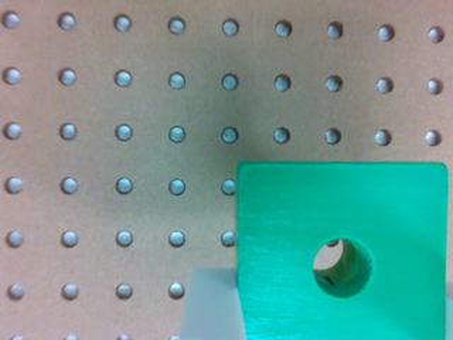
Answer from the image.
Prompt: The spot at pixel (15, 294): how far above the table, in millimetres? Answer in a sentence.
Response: Its height is 0 millimetres.

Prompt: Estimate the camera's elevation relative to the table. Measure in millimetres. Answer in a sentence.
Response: The camera is at 205 millimetres.

